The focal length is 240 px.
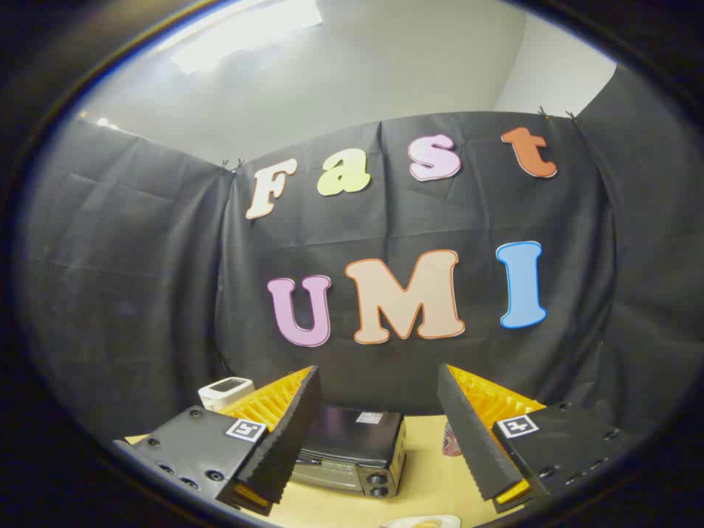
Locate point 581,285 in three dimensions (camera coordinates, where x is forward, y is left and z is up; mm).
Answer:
(529, -767, -75)

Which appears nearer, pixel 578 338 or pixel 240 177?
pixel 578 338

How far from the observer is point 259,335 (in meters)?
0.960

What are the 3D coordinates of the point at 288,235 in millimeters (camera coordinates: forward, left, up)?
(962, 263, 137)

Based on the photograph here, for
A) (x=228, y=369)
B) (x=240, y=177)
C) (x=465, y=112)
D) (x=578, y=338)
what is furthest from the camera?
(x=240, y=177)

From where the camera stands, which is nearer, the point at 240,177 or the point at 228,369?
the point at 228,369

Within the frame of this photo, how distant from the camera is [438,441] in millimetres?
494

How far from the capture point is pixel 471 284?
27.14 inches

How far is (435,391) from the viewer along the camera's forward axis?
2.277 feet

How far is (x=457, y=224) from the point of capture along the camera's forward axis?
0.725 m

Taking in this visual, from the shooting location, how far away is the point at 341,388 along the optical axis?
81.6cm

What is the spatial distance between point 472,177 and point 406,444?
3.437 feet

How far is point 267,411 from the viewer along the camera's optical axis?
0.086m

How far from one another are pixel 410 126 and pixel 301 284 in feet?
2.864

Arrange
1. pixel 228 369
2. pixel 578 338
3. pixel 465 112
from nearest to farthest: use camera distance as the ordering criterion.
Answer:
1. pixel 578 338
2. pixel 465 112
3. pixel 228 369

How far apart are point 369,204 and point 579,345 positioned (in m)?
1.007

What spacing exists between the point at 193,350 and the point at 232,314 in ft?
0.940

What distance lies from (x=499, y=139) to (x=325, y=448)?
1.205m

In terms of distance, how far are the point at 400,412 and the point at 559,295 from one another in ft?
2.479

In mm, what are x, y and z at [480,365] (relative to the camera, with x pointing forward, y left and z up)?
(651, -420, -391)

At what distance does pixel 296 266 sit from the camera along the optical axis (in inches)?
36.43

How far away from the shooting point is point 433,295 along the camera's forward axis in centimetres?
72.6

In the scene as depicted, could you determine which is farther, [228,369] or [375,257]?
[228,369]
